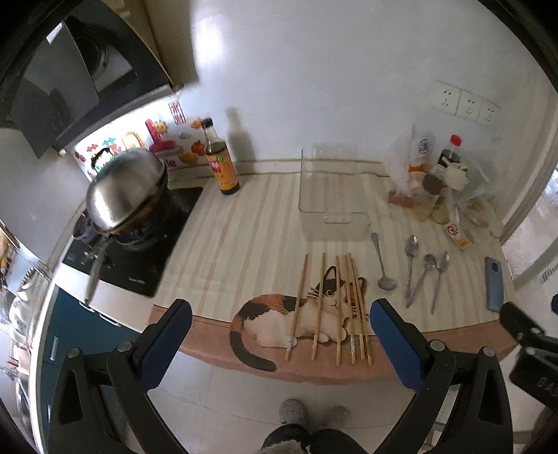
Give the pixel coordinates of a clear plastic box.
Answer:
(331, 190)

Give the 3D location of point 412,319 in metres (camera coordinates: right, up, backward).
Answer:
(0.262, -0.179, -0.333)

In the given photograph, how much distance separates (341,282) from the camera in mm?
410

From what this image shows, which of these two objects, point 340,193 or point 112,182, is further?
point 340,193

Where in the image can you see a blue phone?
(494,283)

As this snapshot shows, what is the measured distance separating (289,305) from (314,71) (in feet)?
1.70

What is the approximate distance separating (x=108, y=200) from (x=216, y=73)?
41.3 cm

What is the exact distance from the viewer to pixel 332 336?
34.6cm

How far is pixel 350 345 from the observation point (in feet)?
1.07

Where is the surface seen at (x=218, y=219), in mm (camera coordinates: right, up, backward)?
(-163, 20, -562)

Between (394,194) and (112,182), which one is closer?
(112,182)

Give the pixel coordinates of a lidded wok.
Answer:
(126,188)

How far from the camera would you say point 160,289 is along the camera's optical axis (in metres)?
0.45

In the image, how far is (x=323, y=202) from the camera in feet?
1.80

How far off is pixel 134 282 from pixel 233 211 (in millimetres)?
341

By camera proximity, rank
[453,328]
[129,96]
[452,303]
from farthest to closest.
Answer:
[129,96] → [452,303] → [453,328]

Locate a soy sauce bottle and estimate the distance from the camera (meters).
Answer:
(220, 160), 0.529 meters

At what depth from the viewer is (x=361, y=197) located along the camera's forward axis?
1.792ft

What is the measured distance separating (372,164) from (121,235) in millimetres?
737

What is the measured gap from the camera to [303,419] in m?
0.69

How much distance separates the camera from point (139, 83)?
35.4 cm
